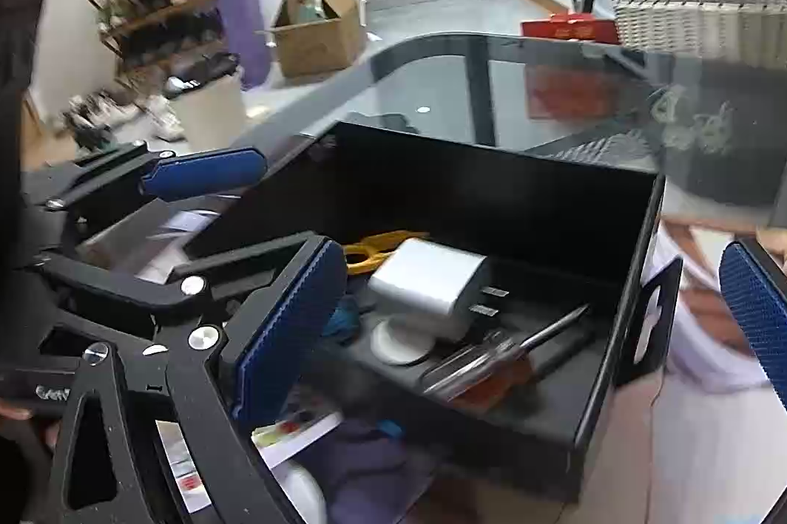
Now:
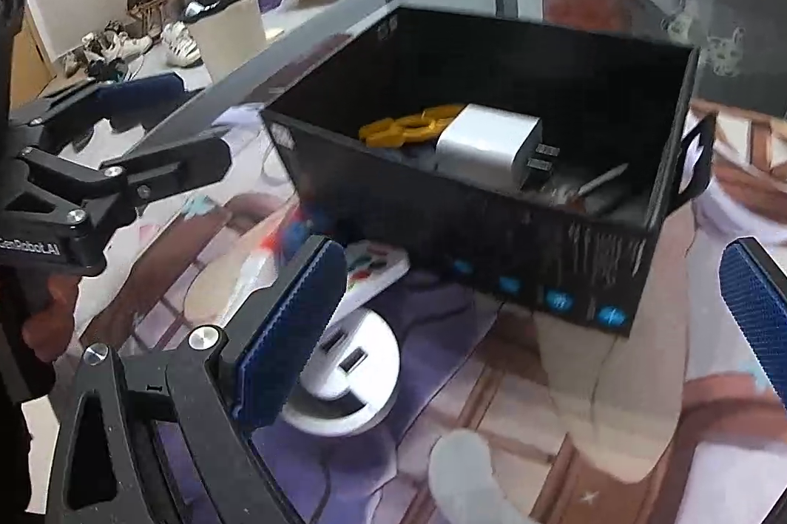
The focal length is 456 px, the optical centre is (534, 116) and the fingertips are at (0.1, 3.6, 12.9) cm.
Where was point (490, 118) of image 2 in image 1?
[430, 257]
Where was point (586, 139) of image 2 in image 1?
[540, 274]
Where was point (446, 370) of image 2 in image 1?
out of view
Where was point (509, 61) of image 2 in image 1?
[457, 187]
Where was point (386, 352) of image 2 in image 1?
[314, 509]
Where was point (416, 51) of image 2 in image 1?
[357, 173]
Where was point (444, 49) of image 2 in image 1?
[386, 171]
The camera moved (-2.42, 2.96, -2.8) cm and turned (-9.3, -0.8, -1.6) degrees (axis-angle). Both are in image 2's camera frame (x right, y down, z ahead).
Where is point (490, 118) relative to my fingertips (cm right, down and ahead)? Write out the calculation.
Same point in image 1: (430, 257)
Lens distortion: too large to triangulate
Estimated depth ≈ 23.9 cm
Right of the camera = (x - centre x) * depth / focal length = (490 - 534) * 23.9 / 456 = -2.3 cm
Down from the camera = (y - centre y) * depth / focal length = (118 - 116) * 23.9 / 456 = 0.1 cm
From the fingertips = (right, down, depth) - fingertips = (-2.3, 0.1, 23.9) - (0.1, 3.6, 12.9) = (-2.4, -3.5, 11.0) cm
Would closing now pinch that exact spot? no
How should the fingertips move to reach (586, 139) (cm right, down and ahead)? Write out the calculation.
Same point in image 1: (540, 274)
Lens distortion: too large to triangulate
Estimated depth ≈ 26.2 cm
Right of the camera = (x - centre x) * depth / focal length = (586 - 534) * 26.2 / 456 = 3.0 cm
Down from the camera = (y - centre y) * depth / focal length = (139 - 116) * 26.2 / 456 = 1.3 cm
From the fingertips = (right, down, depth) - fingertips = (3.0, 1.3, 26.2) - (0.1, 3.6, 12.9) = (2.9, -2.3, 13.3) cm
Would closing now pinch that exact spot? no
